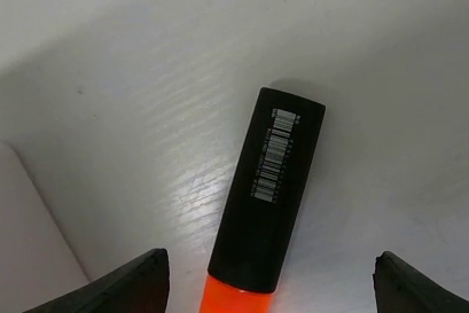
Do you know how far the fingertips are from the orange highlighter located at 273,166, in centimeters? Reply in plain English.
=> Straight-line range from the fingertips to the orange highlighter located at 273,166: 3.3 cm.
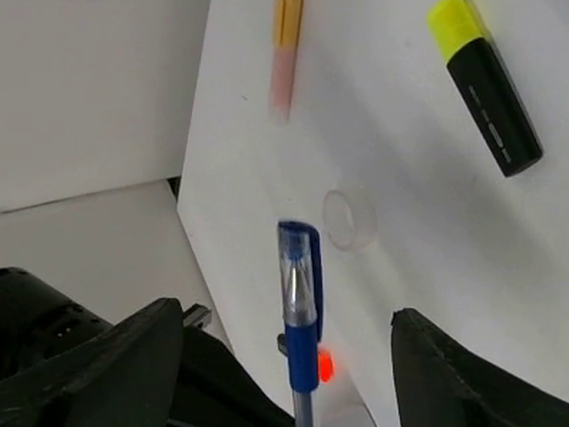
Do you know how far the fingertips are from the pen located at 298,240, in centimeters? Reply in plain English.
=> Straight-line range from the fingertips to the pen located at 298,240: 2.3 cm.
